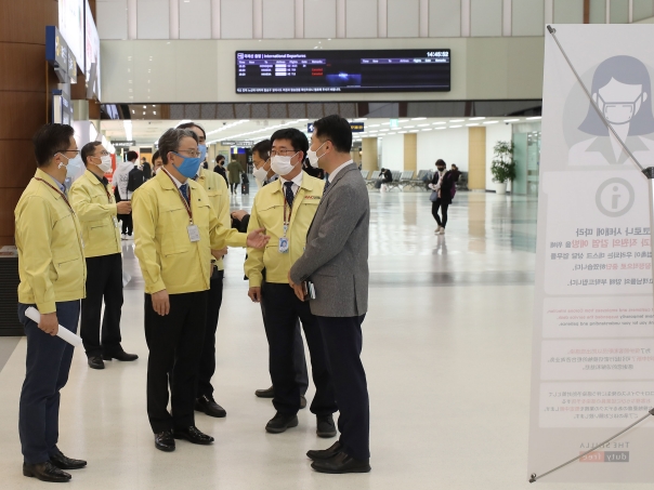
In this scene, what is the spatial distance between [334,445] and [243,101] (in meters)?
16.9

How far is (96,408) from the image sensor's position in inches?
195

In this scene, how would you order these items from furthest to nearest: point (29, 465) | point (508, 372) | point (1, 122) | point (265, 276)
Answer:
1. point (1, 122)
2. point (508, 372)
3. point (265, 276)
4. point (29, 465)

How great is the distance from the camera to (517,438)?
4.33m

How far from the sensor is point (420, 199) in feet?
105

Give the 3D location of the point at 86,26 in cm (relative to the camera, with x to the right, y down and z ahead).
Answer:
(-416, -377, 1422)

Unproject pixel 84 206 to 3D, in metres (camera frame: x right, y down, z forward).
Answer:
(-1.70, -0.27, 5.80)

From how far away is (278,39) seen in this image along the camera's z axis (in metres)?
20.4

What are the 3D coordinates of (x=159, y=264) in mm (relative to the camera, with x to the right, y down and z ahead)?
(-845, 98, 4160)

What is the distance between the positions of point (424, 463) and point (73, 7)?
9810 mm

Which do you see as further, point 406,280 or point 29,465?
point 406,280

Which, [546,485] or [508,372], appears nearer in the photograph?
[546,485]

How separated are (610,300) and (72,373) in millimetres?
3975

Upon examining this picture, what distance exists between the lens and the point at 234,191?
3028cm

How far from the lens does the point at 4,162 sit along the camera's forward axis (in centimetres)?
909

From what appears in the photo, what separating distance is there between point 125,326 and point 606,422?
515 cm

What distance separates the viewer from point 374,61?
2010cm

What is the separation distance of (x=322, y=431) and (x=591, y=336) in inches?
67.4

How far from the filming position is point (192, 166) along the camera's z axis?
4217 millimetres

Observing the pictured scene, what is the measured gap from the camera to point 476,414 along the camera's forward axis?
4.75m

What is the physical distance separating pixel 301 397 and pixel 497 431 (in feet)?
3.97

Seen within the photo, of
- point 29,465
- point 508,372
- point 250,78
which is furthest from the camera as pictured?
point 250,78

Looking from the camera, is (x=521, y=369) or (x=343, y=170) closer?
(x=343, y=170)
